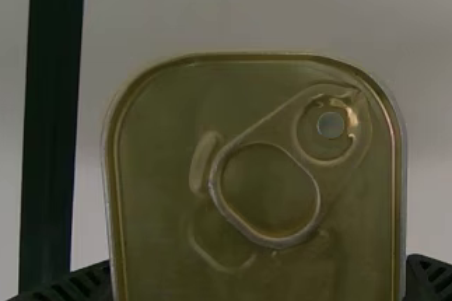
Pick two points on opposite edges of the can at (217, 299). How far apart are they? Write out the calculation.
Actual span ≈ 5.3 cm
Edges: (115, 299), (400, 299)
Span in the image = 400 - 115 = 285 px
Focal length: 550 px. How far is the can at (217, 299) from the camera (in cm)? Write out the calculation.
Distance from the camera = focal length · actual span / span in the image = 550 · 5.3 / 285 = 10.2 cm
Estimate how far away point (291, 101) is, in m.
0.101
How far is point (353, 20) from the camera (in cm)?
19.2
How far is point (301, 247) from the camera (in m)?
0.103
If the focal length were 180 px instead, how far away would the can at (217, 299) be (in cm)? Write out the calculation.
Distance from the camera = focal length · actual span / span in the image = 180 · 5.3 / 285 = 3.3 cm
